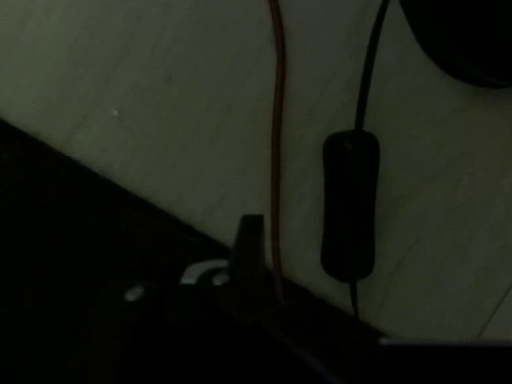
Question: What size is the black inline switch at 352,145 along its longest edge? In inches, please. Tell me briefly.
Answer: Measured along its longest side, the black inline switch at 352,145 is about 2.5in.

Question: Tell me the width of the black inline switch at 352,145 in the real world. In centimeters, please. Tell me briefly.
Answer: The width of the black inline switch at 352,145 is 2.0cm.

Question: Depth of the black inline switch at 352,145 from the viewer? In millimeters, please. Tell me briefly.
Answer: From the lens, the black inline switch at 352,145 is about 191mm away.

